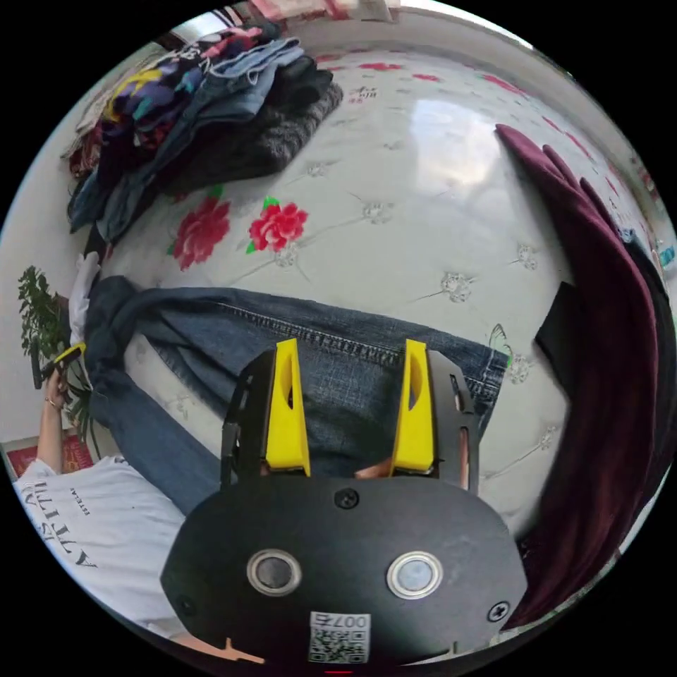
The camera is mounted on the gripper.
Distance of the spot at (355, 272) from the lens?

I'd say 23.4 cm.

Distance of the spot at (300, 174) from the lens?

I'd say 25.7 cm.

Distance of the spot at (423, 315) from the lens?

I'd say 21.7 cm.

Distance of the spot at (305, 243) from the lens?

I'd say 24.8 cm.

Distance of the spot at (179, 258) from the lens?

I'd say 30.4 cm.

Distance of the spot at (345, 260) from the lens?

I'd say 23.7 cm.

